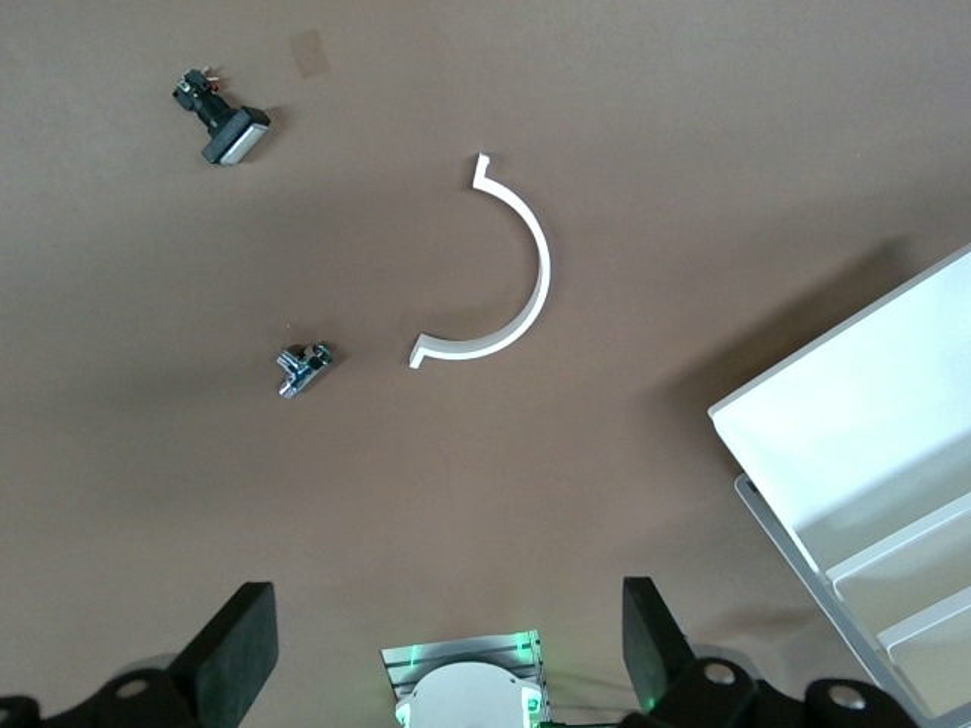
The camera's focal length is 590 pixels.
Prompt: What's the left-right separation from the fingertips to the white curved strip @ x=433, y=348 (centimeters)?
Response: Looks like 4.2 centimeters to the left.

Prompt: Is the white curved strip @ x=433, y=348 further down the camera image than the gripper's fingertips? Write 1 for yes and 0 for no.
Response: 0.

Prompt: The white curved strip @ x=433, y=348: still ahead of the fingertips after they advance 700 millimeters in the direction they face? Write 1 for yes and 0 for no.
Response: 0

